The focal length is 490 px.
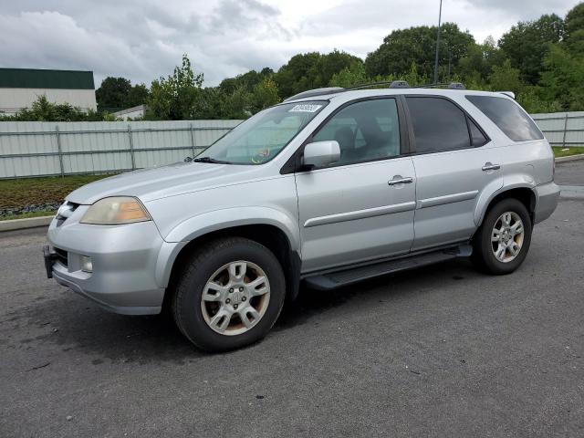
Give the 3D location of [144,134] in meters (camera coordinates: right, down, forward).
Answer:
(-5.37, -3.07, 17.84)

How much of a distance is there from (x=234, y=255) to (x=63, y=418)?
1320 millimetres

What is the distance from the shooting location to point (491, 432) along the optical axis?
2367 millimetres

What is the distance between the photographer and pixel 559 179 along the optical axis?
1302cm

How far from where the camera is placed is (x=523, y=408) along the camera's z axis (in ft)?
8.41

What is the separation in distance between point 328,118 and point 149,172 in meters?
1.48

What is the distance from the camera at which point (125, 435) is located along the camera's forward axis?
2.43 m

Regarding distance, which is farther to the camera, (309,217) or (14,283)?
(14,283)

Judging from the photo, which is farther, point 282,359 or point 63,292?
point 63,292

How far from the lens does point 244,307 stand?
332 centimetres

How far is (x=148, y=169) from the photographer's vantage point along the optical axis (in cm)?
416

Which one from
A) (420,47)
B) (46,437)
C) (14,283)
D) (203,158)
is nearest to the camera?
(46,437)

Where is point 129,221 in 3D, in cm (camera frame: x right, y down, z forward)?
(-101, 1, 303)

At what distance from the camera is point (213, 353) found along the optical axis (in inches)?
130

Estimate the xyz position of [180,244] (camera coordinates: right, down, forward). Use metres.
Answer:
(-0.70, 0.16, 3.06)

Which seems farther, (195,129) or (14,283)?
(195,129)

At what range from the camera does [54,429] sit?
2.50 m

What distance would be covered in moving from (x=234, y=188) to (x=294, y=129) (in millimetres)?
804

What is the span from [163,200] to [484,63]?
7690cm

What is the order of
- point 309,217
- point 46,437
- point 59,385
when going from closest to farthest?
point 46,437, point 59,385, point 309,217

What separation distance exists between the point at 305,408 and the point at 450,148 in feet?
8.93

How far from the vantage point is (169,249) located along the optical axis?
3.03 metres

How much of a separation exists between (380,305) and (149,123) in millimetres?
15693
